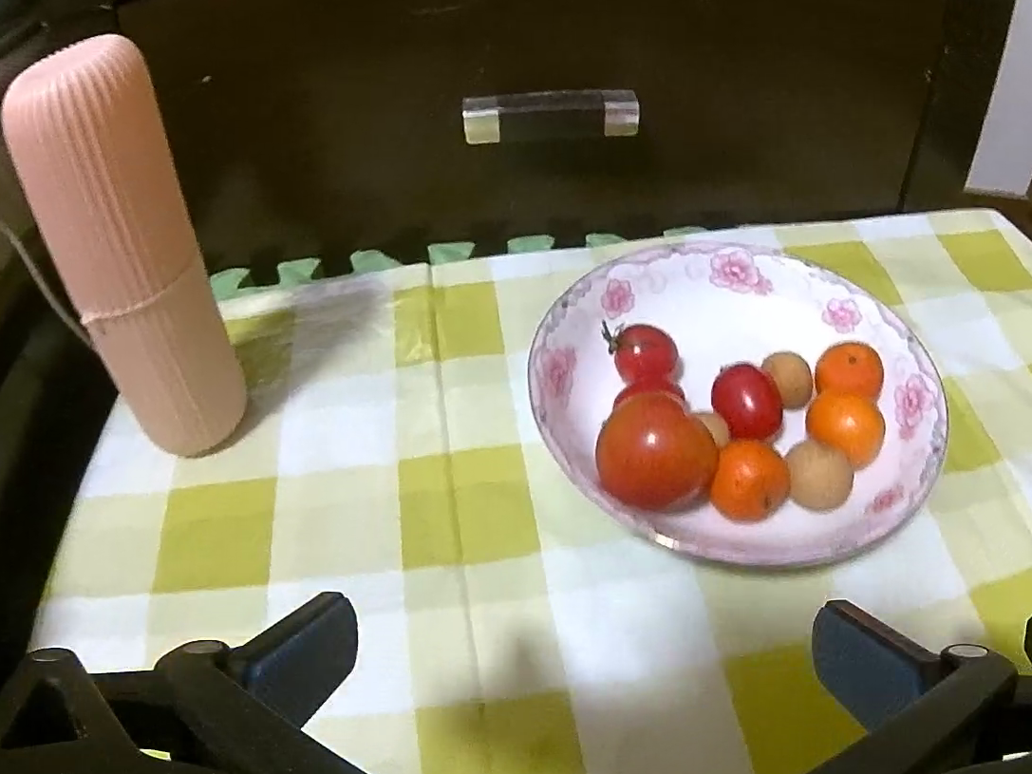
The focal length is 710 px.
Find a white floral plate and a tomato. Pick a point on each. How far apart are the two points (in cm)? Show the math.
White floral plate: at (731, 304), depth ≈ 35.1 cm
Tomato: at (657, 458), depth ≈ 24.7 cm
Difference in the image plane ≈ 8.9 cm
Depth difference = 35.1 − 24.7 = 10.4 cm
Total distance = √(difference in the image plane² + depth difference²) = √(8.9² + 10.4²) = 13.7 cm
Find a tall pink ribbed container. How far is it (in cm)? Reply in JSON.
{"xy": [82, 123], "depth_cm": 16.9}
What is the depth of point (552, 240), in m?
0.402
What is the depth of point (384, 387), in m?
0.329
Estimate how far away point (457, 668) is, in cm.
24.4
